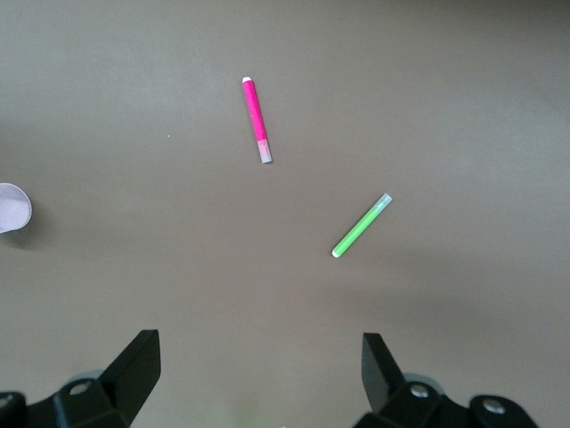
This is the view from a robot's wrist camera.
Which of right or left would make the claim 'the slim pink pen at pixel <248, 85> isn't on the gripper's ___' the truth, judging by the camera view?
Answer: Right.
Supposing the image were spun a quarter turn four times, would the slim pink pen at pixel <248, 85> lie to the left or right of the green pen at pixel <369, 218>?
Answer: Left.
Rejecting the object shown lower in the frame, which of the green pen at pixel <369, 218> or the slim pink pen at pixel <248, 85> would be chosen?
Answer: The slim pink pen.
